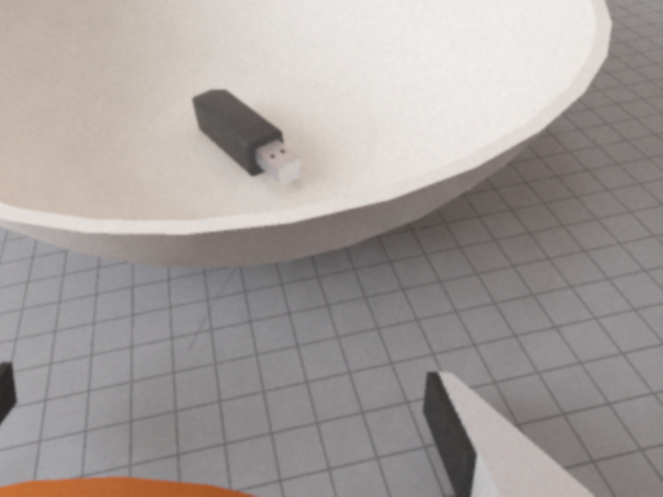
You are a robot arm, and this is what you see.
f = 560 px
**Advance the TCP 10 cm along its approach direction: would it remain short of the plug?
[A] No
[B] Yes**
[A] No

**What's the sideways correction so the jaws line up with the bowl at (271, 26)?**
Right 0.8 cm

**The plug — how much sideways and how much up or down to line up?
[A] right 0.1 cm / down 3.7 cm
[B] right 0.1 cm / up 3.7 cm**
[B] right 0.1 cm / up 3.7 cm

**Tell me how much farther the gripper must advance to line up with the bowl.
[A] 23.6 cm
[B] 14.4 cm**
[B] 14.4 cm

**to point at the surface at (150, 207) how must the gripper move in left right and up down
[A] left 2.6 cm / up 1.7 cm
[B] right 2.6 cm / up 1.7 cm**
[A] left 2.6 cm / up 1.7 cm

**For the next grasp on the surface at (67, 61), shift left or shift right?
[A] right
[B] left**
[B] left

